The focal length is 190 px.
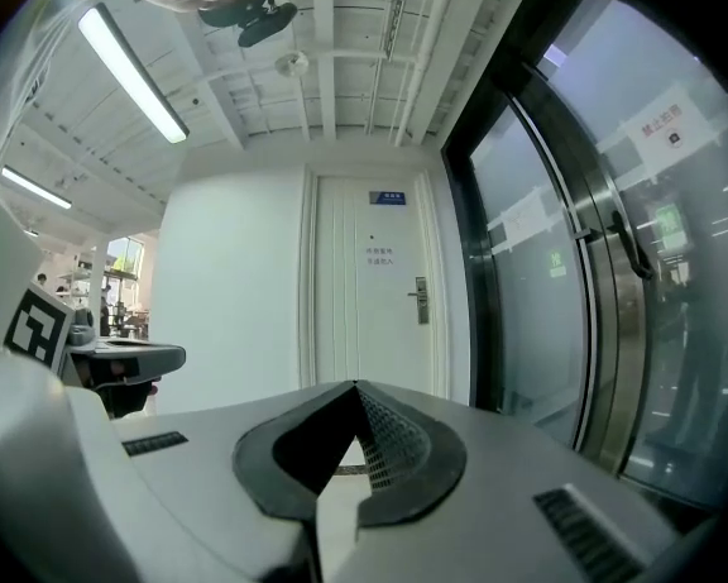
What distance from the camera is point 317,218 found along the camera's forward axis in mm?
1360

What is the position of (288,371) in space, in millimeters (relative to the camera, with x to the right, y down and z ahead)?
(-489, 525, 1155)

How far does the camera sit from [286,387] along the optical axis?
1.137 m

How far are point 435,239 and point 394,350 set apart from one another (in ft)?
2.795

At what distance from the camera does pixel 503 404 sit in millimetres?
1020

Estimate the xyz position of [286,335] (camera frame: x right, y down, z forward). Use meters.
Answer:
(-0.508, 0.293, 1.187)

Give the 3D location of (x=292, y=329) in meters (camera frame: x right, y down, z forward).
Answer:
(-0.466, 0.250, 1.196)

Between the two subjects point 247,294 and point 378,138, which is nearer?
point 247,294

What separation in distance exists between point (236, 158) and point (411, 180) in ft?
5.307

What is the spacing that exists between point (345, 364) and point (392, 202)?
1.251 meters

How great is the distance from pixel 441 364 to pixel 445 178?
4.970 ft

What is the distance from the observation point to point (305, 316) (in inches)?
48.02

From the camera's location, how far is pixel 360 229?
1.371 metres

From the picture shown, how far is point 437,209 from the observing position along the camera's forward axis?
4.614 feet

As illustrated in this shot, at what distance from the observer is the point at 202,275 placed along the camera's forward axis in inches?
47.12

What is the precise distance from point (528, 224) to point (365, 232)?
3.452ft

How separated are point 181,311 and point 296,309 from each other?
0.984 metres

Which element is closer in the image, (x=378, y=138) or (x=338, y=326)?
(x=338, y=326)

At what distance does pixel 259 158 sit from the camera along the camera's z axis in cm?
137.2

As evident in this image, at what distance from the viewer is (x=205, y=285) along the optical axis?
118.8 centimetres
